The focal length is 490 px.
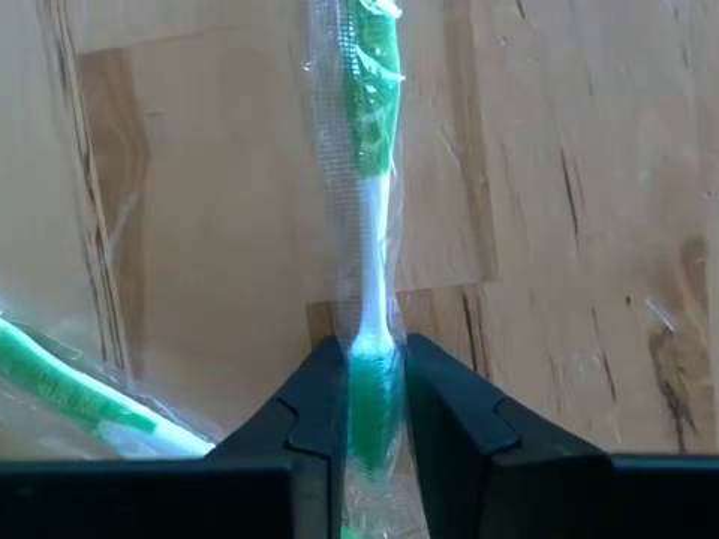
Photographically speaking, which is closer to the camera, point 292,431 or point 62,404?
point 292,431

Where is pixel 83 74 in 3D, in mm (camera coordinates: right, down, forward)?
(-58, -41, 98)

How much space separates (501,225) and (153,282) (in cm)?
7.4

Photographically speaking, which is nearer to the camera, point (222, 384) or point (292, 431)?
point (292, 431)

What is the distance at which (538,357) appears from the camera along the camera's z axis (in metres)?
0.10

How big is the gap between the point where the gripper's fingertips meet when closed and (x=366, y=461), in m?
0.03

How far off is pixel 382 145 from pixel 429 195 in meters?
0.01

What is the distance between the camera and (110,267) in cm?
10.2

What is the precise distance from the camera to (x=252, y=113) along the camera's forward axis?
0.10 meters

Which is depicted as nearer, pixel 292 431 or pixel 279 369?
pixel 292 431

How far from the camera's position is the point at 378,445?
0.09 m

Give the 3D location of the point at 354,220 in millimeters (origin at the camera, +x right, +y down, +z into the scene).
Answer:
(-1, -10, 98)

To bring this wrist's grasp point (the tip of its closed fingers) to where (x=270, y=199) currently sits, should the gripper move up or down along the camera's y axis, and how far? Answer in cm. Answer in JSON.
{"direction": "up", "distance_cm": 3.3}

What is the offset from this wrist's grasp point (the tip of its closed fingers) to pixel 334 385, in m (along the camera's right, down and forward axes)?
(-0.009, 0.000, -0.031)

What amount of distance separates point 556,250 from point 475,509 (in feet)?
0.19

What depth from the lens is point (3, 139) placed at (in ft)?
0.33

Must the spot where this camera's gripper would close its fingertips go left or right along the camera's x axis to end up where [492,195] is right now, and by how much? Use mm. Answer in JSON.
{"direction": "right", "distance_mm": 22}

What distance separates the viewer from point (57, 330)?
10.4cm

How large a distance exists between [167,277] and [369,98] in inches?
2.21

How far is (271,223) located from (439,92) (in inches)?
1.69

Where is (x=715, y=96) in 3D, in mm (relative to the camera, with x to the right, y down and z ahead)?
(69, -34, 97)

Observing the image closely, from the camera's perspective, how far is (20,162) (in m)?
0.10

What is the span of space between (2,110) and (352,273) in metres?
0.08

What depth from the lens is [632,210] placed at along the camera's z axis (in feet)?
0.33

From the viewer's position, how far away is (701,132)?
0.10 metres
